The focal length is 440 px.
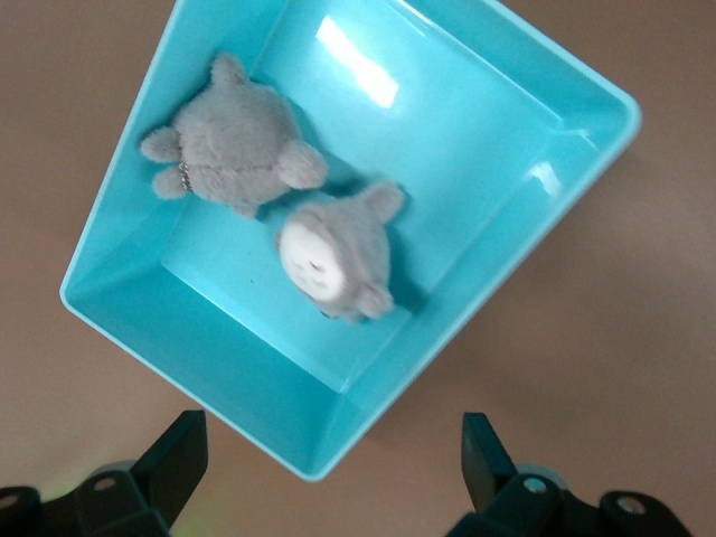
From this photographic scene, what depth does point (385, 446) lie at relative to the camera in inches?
16.90

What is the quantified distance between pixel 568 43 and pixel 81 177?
1.389ft

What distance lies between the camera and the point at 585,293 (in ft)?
1.135

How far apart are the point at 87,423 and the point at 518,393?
47.6 centimetres

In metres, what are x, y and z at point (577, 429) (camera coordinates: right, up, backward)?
(0.193, -0.139, -0.384)

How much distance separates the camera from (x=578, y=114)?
0.273 meters

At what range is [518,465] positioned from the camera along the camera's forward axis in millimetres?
407

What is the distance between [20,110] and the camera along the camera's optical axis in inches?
15.37

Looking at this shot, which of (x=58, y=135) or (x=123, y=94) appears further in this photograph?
(x=58, y=135)

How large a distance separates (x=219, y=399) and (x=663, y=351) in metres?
0.358

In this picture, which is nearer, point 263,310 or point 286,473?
point 263,310

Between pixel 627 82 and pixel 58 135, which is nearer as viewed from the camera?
pixel 627 82

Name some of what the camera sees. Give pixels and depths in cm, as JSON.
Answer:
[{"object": "container", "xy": [448, 147], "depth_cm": 33.0}]

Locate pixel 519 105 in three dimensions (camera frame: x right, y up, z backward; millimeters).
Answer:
(115, 121, -312)

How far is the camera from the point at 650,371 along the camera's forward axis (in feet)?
1.167

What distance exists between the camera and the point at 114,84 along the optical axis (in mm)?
367

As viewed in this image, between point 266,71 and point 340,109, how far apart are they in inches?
2.60

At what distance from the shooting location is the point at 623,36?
289 millimetres
